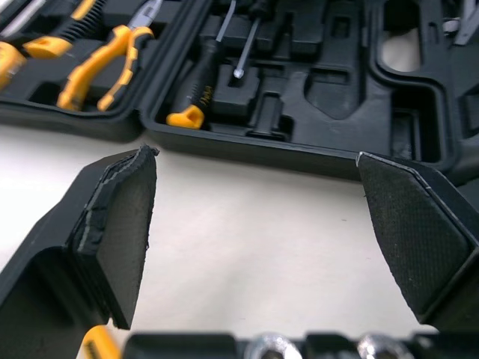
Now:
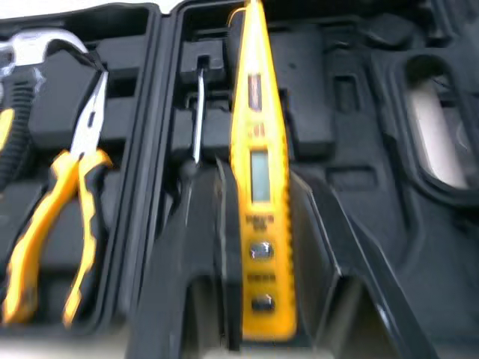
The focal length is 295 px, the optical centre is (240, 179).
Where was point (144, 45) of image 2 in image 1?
out of view
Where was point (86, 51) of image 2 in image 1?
out of view
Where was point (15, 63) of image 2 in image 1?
out of view
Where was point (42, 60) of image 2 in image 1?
out of view
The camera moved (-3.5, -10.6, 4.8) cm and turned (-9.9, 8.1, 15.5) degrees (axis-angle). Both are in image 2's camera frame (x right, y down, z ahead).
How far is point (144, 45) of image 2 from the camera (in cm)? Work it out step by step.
Match in image 1: out of view, so can't triangulate
Depth by eye: about 21.3 cm
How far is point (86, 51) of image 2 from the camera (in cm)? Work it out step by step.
Match in image 1: out of view, so can't triangulate
Depth by eye: about 22.5 cm
